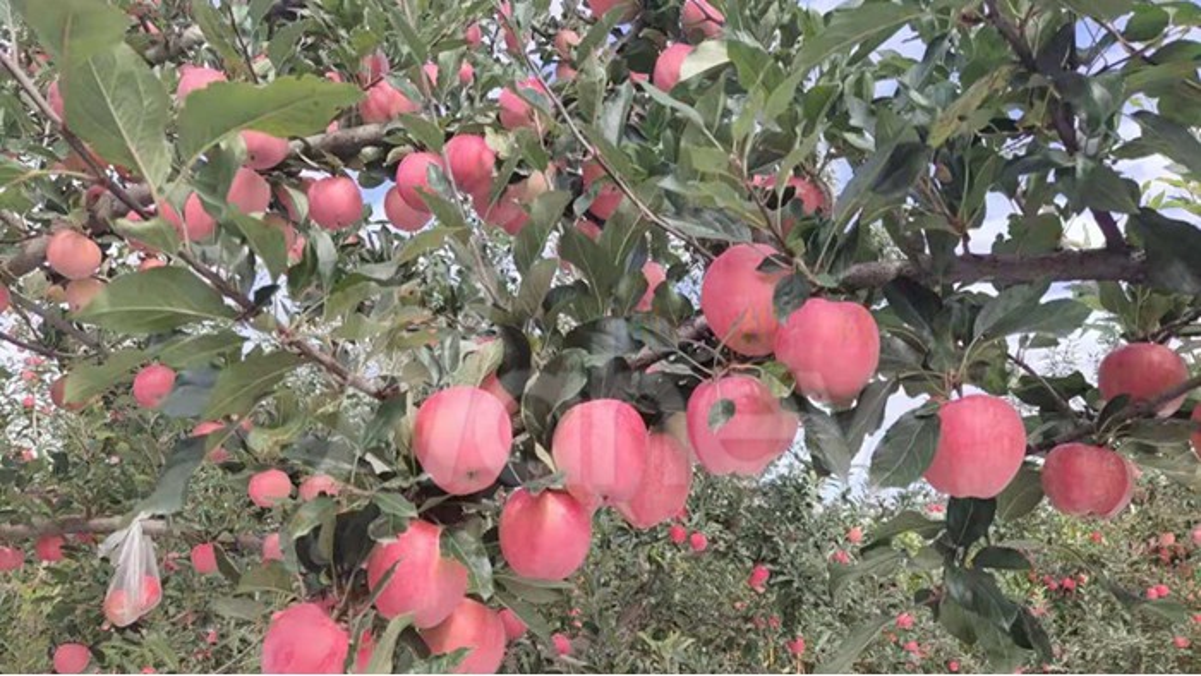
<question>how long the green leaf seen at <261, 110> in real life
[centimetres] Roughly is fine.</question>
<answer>9 centimetres or so.</answer>
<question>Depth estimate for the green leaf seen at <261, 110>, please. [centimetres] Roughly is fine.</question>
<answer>Maybe 63 centimetres.</answer>
